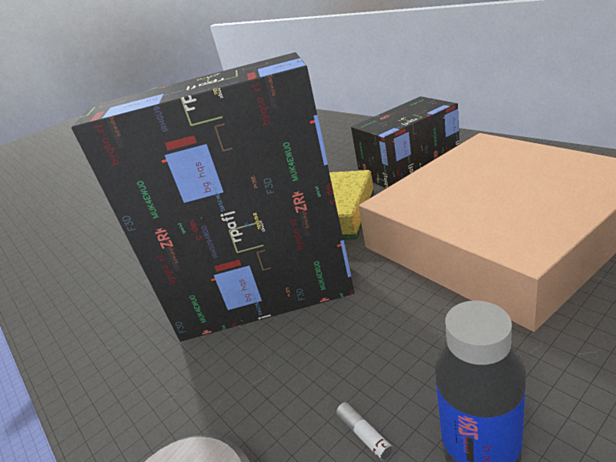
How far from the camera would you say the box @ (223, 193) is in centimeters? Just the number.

34.8

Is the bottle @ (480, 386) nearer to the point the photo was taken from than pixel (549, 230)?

yes

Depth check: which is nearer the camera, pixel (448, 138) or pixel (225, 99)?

pixel (225, 99)

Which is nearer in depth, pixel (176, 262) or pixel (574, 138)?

pixel (176, 262)

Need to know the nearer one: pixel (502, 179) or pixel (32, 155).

pixel (502, 179)

